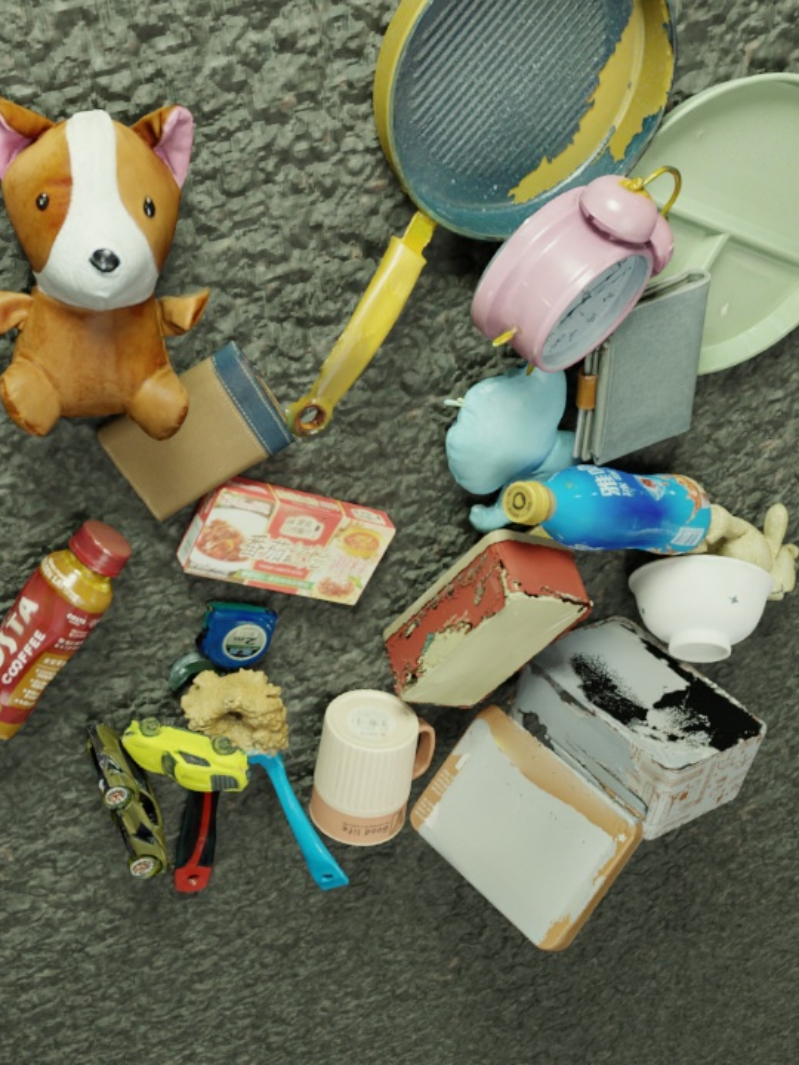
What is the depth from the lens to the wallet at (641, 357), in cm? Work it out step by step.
Opposite edges: (705, 274), (581, 461)
True size across the line of sight ≈ 16.3 cm
Size in pixels = √((705 − 581)² + (461 − 274)²) = 224 px
Focal length ≈ 1360 px
Depth = focal length × true size ÷ size in pixels = 1360 × 16.3 ÷ 224 = 99.0 cm
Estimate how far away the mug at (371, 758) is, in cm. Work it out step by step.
Opposite edges: (371, 690), (371, 846)
True size across the line of sight ≈ 13.3 cm
Size in pixels = 846 − 690 = 156 px
Depth = focal length × true size ÷ size in pixels = 1360 × 13.3 ÷ 156 = 115.9 cm
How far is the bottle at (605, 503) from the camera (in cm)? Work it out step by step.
Opposite edges: (499, 501), (711, 514)
True size across the line of sight ≈ 16.2 cm
Size in pixels = √((711 − 499)² + (514 − 501)²) = 212 px
Depth = focal length × true size ÷ size in pixels = 1360 × 16.2 ÷ 212 = 103.9 cm
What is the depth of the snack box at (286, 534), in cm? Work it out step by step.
Opposite edges: (190, 521), (381, 560)
True size across the line of sight ≈ 14.5 cm
Size in pixels = √((381 − 190)² + (560 − 521)²) = 195 px
Depth = focal length × true size ÷ size in pixels = 1360 × 14.5 ÷ 195 = 101.1 cm
